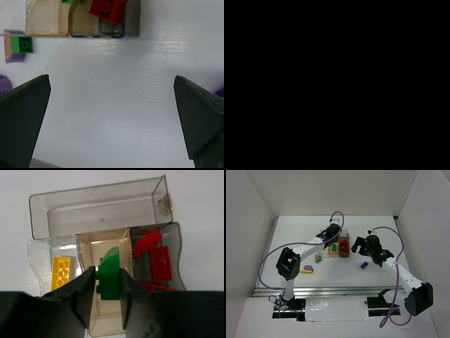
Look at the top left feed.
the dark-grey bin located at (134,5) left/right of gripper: Right
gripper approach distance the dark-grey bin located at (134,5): 0.15 meters
